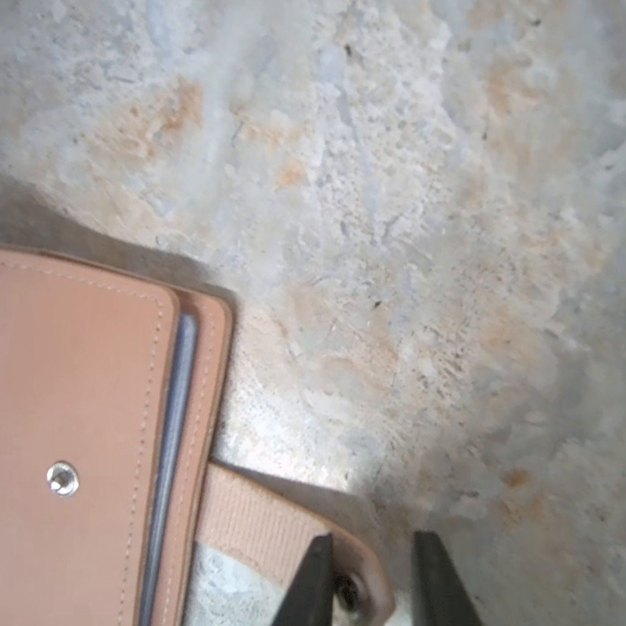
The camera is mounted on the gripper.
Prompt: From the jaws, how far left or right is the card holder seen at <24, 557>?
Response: Left 9.3 centimetres

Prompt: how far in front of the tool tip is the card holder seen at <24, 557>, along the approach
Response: 1.4 centimetres

